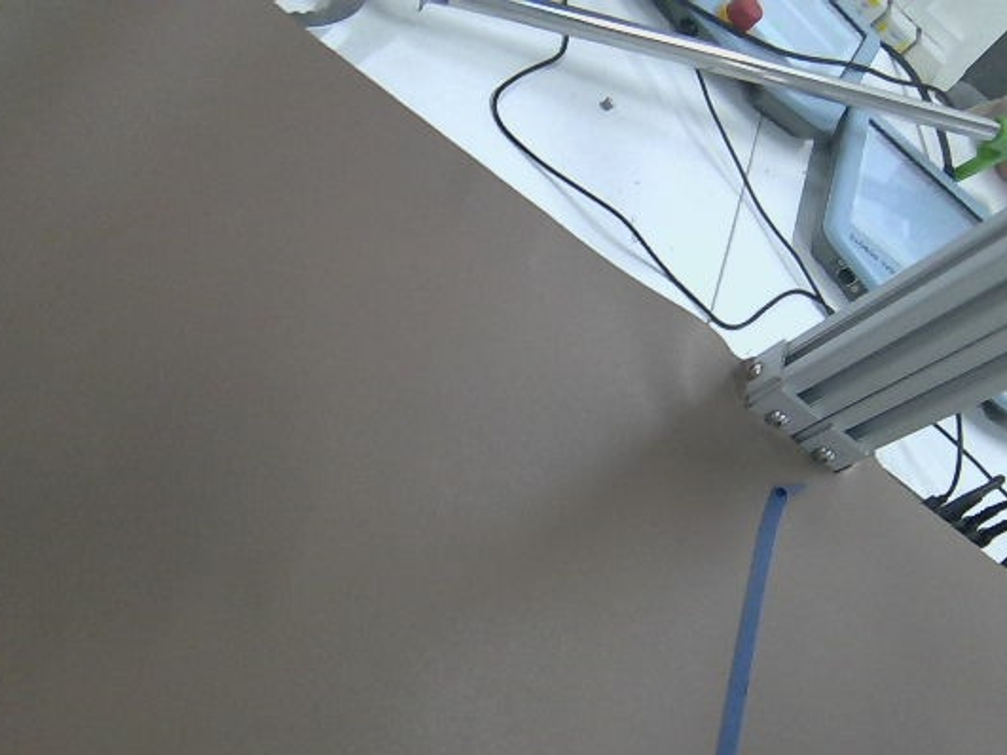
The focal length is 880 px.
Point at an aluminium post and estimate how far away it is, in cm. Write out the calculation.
Position in the image: (918, 342)
Endpoints: (899, 277), (976, 404)
Size in pixels = √((976 - 899)² + (404 - 277)²) = 149 px
True size ≈ 6.5 cm
Depth = focal length · true size / size in pixels = 880 · 6.5 / 149 = 38.4 cm
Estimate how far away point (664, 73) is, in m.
0.73
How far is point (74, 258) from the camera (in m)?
0.29
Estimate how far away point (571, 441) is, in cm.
37.2
